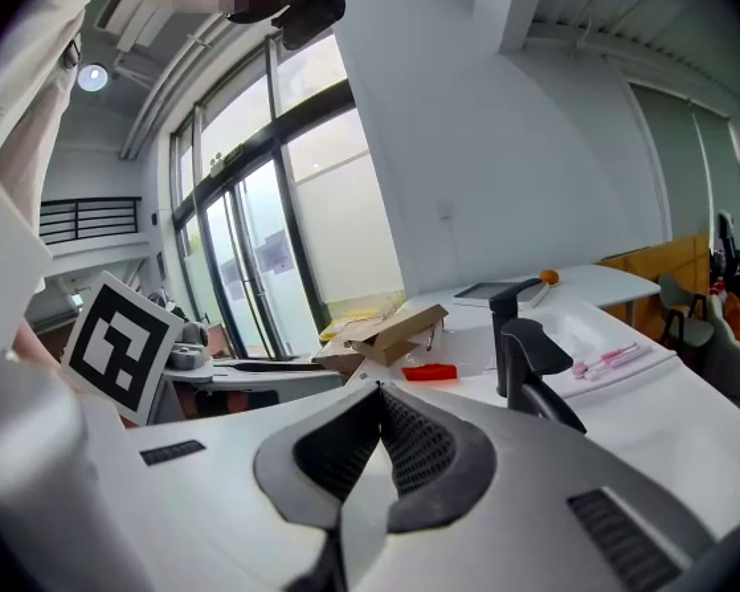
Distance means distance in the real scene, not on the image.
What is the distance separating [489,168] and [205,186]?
329.1 centimetres

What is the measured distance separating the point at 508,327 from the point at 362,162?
182.9cm

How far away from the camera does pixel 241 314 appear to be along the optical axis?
2.456m

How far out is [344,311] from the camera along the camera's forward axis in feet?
6.542

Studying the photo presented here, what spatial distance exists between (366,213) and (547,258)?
4.730 ft

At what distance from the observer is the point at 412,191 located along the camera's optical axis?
3.968 ft

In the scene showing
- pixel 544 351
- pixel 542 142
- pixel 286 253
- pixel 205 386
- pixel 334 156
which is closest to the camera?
pixel 205 386

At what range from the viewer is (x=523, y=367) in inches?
6.66

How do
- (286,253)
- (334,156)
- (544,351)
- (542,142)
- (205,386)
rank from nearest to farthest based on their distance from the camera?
(205,386)
(544,351)
(542,142)
(334,156)
(286,253)

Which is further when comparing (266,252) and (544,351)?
(266,252)

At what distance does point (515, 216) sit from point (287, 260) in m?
2.064

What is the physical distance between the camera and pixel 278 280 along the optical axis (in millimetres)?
2142

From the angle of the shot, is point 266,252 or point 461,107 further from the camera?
point 266,252

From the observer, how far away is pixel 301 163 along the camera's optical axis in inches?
67.79

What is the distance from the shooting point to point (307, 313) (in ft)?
6.990

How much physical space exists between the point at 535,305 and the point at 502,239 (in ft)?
2.257

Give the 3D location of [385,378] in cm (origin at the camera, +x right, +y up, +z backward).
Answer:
(3.8, -20.3, -47.5)

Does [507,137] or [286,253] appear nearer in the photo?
[507,137]

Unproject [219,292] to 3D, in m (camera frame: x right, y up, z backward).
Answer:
(-2.122, 0.029, -2.455)

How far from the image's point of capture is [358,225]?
1702 millimetres

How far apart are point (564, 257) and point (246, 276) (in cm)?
308.1

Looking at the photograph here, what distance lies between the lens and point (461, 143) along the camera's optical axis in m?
1.018

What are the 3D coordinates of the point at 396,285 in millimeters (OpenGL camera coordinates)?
(232, 92, -1737)
